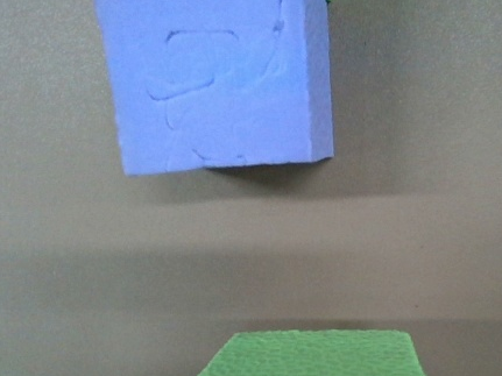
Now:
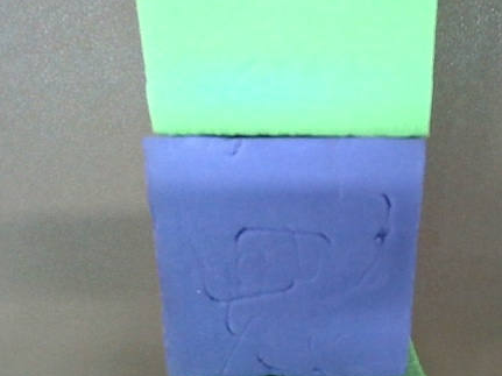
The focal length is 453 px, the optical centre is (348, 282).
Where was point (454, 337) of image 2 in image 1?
[374, 172]
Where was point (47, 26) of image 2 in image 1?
out of view
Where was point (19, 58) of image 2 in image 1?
out of view
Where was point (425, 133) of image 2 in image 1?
out of view
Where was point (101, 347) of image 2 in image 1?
[69, 180]
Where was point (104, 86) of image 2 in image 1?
out of view
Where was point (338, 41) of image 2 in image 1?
out of view
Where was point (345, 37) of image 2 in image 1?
out of view
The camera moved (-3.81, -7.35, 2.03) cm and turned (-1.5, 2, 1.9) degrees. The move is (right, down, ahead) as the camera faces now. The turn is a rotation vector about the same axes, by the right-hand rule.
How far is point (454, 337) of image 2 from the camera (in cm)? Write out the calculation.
Same point in image 1: (374, 172)
Lens distortion: small
With the camera's turn undone = (374, 172) rotated by (1.5, -2, -1.9) degrees = (354, 159)
Disparity in y = 159 − 337 = -178 px
Pixels from centre = 159 − 282 = -123 px
Depth = (focal length × move down − pixels from centre × move ahead) ÷ disparity = (453 × (-7.35) − (-123) × 2.03) ÷ (-178) = (-3329.55 − (-249.69)) ÷ (-178) = -3079.86 ÷ (-178) = 17.3 cm
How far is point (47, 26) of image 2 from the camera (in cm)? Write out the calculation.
Same point in image 1: out of view, so can't triangulate
Estimated depth ≈ 14.3 cm
